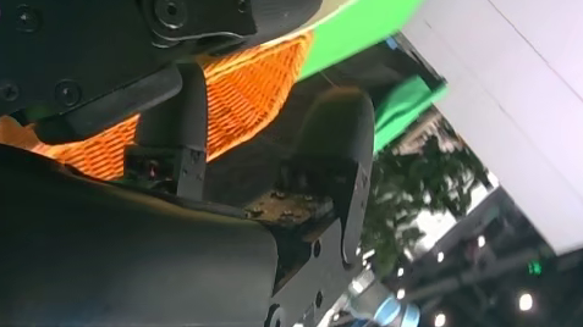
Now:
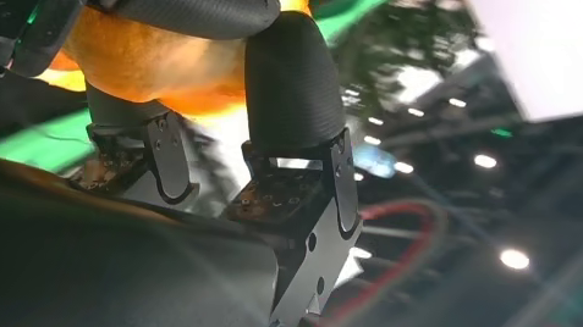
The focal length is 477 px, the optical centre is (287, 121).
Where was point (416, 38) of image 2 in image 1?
[425, 181]
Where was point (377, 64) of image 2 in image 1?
[390, 212]
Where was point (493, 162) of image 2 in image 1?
[531, 304]
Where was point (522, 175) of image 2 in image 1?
[570, 313]
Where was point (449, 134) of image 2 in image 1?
[479, 278]
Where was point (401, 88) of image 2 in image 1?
[419, 234]
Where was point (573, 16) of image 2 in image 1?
[570, 141]
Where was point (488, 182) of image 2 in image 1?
[536, 326]
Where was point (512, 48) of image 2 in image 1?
[519, 179]
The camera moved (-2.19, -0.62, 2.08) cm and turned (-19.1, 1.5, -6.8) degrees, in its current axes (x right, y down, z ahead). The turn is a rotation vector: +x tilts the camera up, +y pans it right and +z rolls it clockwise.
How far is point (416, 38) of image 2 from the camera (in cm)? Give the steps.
Match in image 1: (425, 181)
Lens distortion: small
Corrected for the turn = (425, 181) rotated by (19.1, -1.5, 6.8) degrees = (414, 36)
Disparity in x = 414 - 416 = -2 px, too small to triangulate
Estimated depth: about 387.7 cm
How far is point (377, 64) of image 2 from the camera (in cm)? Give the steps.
Match in image 1: (390, 212)
Lens distortion: small
Corrected for the turn = (390, 212) rotated by (19.1, -1.5, 6.8) degrees = (374, 62)
Disparity in x = 374 - 377 = -3 px, too small to triangulate
Estimated depth: about 402.9 cm
